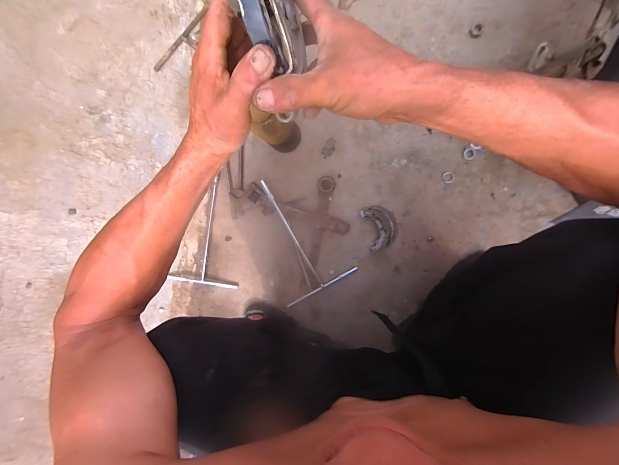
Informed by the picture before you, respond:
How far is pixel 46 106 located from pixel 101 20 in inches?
8.99

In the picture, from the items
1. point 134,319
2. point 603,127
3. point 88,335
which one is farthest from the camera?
point 134,319

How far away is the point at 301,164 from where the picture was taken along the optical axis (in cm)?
68.0

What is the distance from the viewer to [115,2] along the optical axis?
62.9cm

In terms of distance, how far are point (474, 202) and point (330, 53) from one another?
544 mm

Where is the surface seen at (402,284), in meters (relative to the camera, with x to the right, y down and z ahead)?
(0.217, 0.121, 0.658)

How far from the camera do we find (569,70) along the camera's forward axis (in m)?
0.468

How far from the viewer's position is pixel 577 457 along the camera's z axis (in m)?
0.159

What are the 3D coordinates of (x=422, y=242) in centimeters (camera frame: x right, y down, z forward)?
(25.9, 2.2, 64.8)

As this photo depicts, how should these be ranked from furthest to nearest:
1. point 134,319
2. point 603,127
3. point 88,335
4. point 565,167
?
point 134,319, point 88,335, point 565,167, point 603,127

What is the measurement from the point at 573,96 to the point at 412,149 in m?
0.452

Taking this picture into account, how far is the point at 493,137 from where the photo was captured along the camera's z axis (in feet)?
0.750

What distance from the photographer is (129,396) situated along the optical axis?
23.9 centimetres

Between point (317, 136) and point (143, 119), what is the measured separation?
0.414 m

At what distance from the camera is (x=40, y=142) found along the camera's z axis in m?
0.659

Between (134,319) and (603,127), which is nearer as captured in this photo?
(603,127)

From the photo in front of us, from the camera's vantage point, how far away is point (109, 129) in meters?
0.665

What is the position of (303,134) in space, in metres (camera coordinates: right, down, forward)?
(-0.015, -0.232, 0.668)

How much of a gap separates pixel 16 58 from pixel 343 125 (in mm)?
747

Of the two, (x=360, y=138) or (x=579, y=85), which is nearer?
(x=579, y=85)

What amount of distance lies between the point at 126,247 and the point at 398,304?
1.845 feet

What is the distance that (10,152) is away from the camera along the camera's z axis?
0.661m

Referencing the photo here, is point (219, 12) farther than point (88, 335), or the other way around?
point (88, 335)
